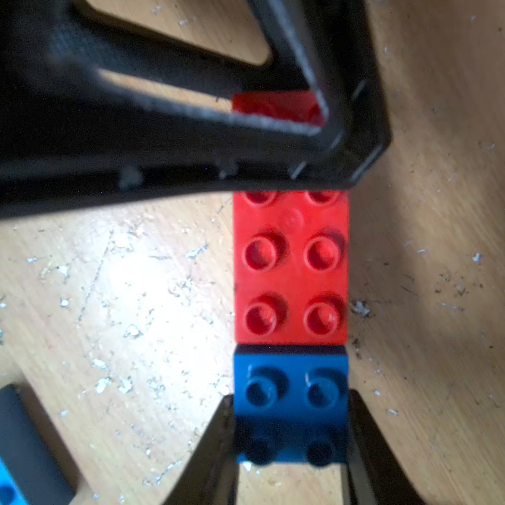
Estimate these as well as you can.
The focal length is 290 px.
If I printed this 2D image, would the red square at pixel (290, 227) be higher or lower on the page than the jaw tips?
Higher
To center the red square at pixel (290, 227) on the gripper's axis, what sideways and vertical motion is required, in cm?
Right 0.3 cm; up 5.8 cm
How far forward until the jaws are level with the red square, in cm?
0.7 cm
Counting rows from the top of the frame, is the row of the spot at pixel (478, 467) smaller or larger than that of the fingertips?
Larger
